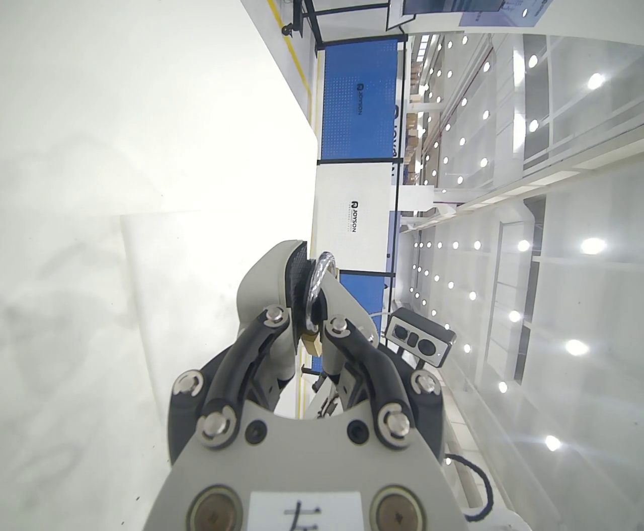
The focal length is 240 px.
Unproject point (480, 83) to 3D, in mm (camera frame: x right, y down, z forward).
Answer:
(4391, -4790, 5924)

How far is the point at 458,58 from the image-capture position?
20.158ft

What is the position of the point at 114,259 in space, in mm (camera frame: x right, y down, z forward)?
(-137, -4, 161)

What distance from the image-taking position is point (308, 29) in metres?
2.57

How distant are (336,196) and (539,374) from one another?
577.7 cm

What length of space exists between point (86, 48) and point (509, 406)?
26.041 feet

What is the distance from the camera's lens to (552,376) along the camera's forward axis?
176.47 inches

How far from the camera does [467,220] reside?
677.1 centimetres

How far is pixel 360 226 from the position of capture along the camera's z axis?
124.61 inches

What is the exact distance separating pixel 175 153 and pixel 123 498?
0.29 metres

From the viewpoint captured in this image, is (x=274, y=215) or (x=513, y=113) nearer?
(x=274, y=215)

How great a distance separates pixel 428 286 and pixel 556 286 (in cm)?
299.9

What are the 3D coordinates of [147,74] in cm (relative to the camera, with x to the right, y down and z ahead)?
(-12.1, -14.0, 16.4)

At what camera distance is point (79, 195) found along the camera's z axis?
0.13m

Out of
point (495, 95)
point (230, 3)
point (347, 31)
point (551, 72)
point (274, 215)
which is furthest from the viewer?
point (495, 95)

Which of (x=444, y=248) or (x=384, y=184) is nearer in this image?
(x=384, y=184)

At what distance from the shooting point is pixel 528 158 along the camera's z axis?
5175 millimetres

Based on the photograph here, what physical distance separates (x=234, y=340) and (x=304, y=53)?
3.29m

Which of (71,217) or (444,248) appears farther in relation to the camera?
(444,248)

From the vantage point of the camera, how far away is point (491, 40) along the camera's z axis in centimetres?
527.4

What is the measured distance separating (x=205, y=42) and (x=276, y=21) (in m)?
2.42

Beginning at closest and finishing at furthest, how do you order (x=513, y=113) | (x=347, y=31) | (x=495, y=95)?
1. (x=347, y=31)
2. (x=513, y=113)
3. (x=495, y=95)

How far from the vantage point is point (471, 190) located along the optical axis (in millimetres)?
6569
